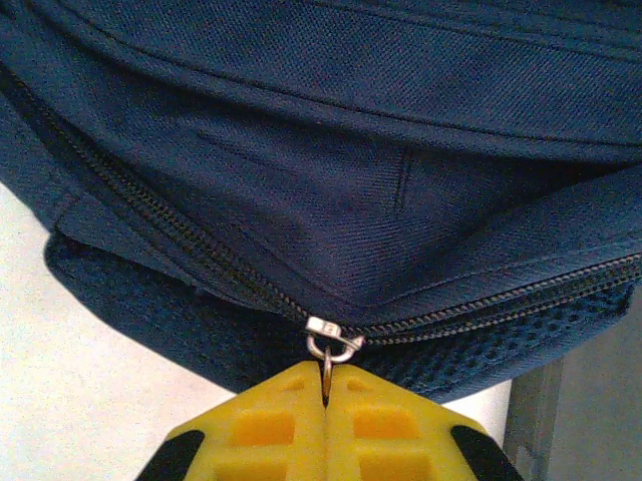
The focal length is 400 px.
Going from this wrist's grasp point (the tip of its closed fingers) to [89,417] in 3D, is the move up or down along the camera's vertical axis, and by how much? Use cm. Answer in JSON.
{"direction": "down", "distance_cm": 2.7}

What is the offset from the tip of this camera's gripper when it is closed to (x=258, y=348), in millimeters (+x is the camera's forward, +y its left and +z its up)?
(12, 18, 6)

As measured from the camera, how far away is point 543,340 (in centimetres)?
9.6

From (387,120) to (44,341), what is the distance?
131 millimetres

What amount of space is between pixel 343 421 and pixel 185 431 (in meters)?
0.026

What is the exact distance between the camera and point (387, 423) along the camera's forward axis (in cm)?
7.3

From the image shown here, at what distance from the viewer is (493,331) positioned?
97 millimetres

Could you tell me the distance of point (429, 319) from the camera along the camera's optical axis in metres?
0.092

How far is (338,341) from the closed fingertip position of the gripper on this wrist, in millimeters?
11

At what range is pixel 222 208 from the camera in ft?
0.326

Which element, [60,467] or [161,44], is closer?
[161,44]

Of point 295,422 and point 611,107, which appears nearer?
point 295,422

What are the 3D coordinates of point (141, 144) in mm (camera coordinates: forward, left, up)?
(97, 44, 24)

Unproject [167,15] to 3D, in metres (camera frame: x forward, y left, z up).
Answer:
(0.095, 0.038, 0.055)

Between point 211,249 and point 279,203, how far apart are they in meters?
0.020

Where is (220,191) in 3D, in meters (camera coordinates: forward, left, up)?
(0.098, 0.025, 0.012)

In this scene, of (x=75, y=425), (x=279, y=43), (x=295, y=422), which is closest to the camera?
(x=295, y=422)

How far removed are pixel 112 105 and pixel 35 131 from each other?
0.066 ft

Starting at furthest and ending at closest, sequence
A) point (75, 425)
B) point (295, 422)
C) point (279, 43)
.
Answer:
1. point (75, 425)
2. point (279, 43)
3. point (295, 422)

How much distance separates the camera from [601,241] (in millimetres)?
86

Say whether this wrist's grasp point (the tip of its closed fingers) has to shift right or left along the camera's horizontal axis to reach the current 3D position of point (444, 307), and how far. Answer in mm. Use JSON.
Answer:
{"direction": "right", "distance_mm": 27}

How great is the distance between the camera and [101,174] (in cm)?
9.8

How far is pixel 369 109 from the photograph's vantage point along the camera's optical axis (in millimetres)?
94

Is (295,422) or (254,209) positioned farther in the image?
(254,209)

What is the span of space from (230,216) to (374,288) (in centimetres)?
4.1

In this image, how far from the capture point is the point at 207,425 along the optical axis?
0.215 feet

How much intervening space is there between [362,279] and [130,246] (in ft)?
0.197
